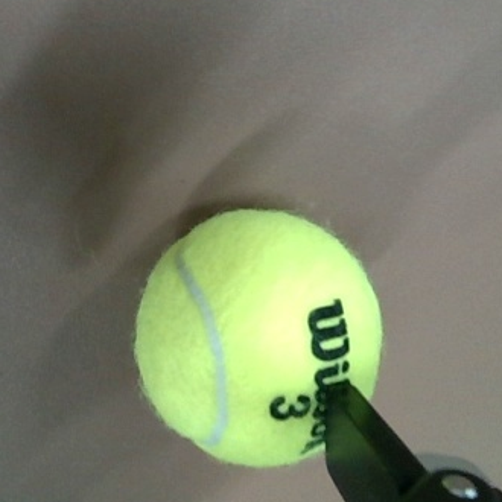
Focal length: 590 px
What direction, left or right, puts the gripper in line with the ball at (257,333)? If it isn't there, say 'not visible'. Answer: That's right.
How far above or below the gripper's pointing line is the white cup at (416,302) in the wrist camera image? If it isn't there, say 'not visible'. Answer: not visible
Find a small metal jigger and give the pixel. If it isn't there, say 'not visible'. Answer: not visible
